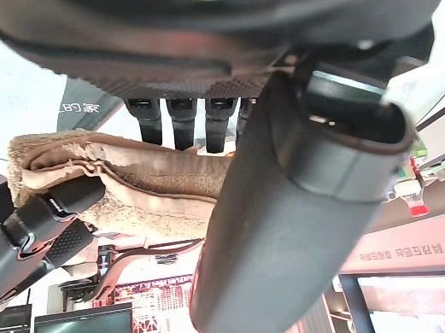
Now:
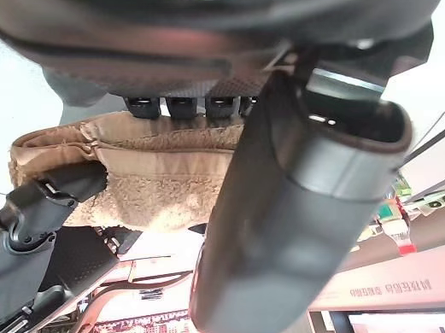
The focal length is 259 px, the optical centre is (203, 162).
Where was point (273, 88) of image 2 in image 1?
on the gripper
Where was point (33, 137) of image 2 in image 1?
moved
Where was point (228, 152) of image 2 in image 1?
hidden
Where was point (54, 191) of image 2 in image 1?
moved
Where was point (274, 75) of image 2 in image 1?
on the gripper
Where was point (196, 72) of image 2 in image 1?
on the gripper
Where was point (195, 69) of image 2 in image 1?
on the gripper
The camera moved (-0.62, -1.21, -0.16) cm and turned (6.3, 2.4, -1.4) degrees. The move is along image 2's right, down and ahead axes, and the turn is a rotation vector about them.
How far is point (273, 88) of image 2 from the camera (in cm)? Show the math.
Same point in image 1: it moves with the camera, so can't triangulate
Estimated depth ≈ 6.4 cm
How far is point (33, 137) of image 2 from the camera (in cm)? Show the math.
Same point in image 1: it moved, so can't triangulate
Estimated depth ≈ 16.6 cm
